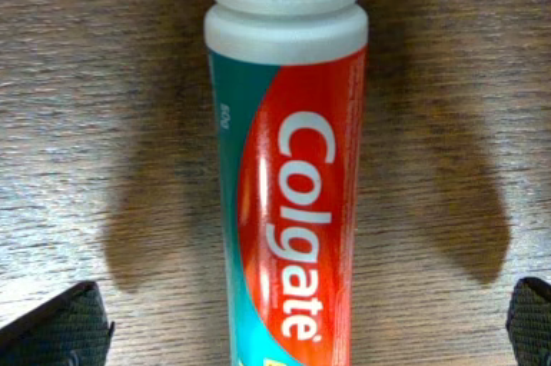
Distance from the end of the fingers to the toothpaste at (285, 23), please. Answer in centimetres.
Close to 6.2 cm.
